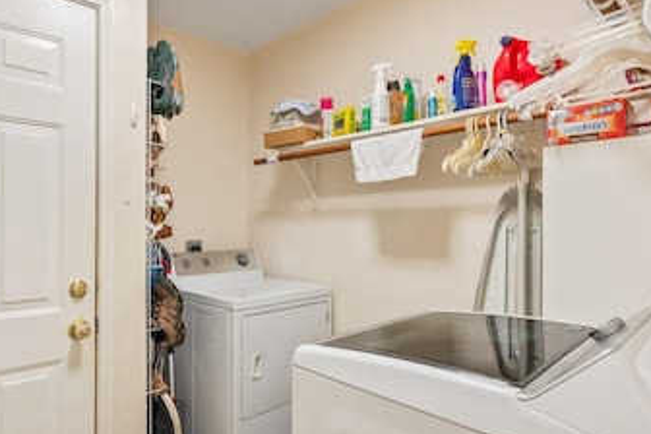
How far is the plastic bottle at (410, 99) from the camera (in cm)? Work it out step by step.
Edge pixels: (409, 77), (411, 122)
Actual span: about 21.2 cm
Span in pixels = sqrt((411 - 409)^2 + (122 - 77)^2) = 45 px
Focal length: about 450 px
Depth = focal length * actual span / span in pixels = 450 * 21.2 / 45 = 212.0 cm
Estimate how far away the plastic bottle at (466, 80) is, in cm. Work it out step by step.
Edge pixels: (462, 39), (465, 110)
Actual span: about 29.7 cm
Span in pixels = sqrt((465 - 462)^2 + (110 - 39)^2) = 71 px
Depth = focal length * actual span / span in pixels = 450 * 29.7 / 71 = 188.2 cm
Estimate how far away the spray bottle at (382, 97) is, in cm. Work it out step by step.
Edge pixels: (381, 62), (380, 129)
Actual span: about 32.6 cm
Span in pixels = sqrt((381 - 380)^2 + (129 - 62)^2) = 67 px
Depth = focal length * actual span / span in pixels = 450 * 32.6 / 67 = 219.0 cm
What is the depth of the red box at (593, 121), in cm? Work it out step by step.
Edge pixels: (546, 126), (629, 116)
Actual span: about 24.6 cm
Span in pixels = sqrt((629 - 546)^2 + (126 - 116)^2) = 84 px
Depth = focal length * actual span / span in pixels = 450 * 24.6 / 84 = 131.8 cm
